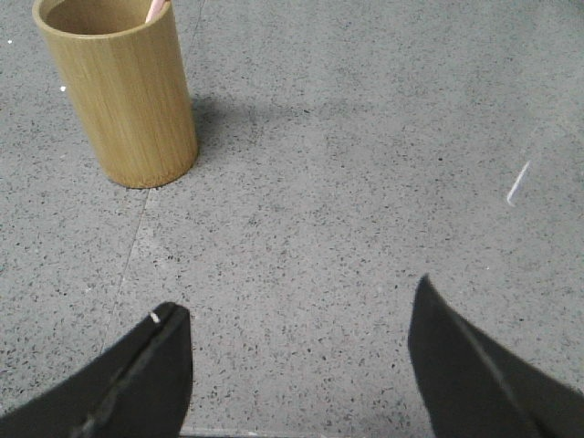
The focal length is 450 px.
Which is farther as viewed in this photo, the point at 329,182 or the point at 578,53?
the point at 578,53

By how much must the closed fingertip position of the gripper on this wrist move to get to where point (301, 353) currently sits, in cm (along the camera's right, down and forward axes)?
(0.5, 5.7, 16.1)

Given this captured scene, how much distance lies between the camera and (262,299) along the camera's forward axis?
0.981 ft

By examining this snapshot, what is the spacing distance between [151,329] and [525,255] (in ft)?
0.985

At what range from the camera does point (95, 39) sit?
25.5 centimetres

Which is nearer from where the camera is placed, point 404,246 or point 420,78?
point 404,246

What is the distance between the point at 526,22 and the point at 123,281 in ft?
1.668

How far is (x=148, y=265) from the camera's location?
314mm

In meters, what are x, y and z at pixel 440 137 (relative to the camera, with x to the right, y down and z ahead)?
(0.133, -0.062, 0.397)

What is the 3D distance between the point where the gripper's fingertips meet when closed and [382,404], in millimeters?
172

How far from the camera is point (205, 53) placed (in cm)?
47.1

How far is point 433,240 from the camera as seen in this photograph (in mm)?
329

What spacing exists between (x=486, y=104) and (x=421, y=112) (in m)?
0.064

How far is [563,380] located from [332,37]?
0.382 m

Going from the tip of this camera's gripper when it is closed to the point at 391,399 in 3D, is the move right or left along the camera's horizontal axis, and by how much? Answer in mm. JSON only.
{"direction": "right", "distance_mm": 56}

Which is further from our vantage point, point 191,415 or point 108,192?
point 108,192

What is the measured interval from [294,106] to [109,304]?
0.236 metres

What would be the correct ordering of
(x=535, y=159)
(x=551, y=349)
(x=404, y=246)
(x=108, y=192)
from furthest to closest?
1. (x=535, y=159)
2. (x=108, y=192)
3. (x=404, y=246)
4. (x=551, y=349)

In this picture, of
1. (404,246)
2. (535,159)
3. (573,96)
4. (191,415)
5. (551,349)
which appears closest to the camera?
(191,415)

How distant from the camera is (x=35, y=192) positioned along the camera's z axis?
1.157ft

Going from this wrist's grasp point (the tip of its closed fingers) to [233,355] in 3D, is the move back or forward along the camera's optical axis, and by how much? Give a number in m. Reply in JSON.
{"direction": "forward", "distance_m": 0.160}

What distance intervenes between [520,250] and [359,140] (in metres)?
0.154

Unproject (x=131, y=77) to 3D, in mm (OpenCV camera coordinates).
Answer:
(-97, -81, 279)

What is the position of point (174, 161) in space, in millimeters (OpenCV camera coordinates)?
(-89, -37, 348)

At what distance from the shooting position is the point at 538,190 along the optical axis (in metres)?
0.360

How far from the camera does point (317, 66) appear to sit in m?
0.461

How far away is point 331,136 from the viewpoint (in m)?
0.397
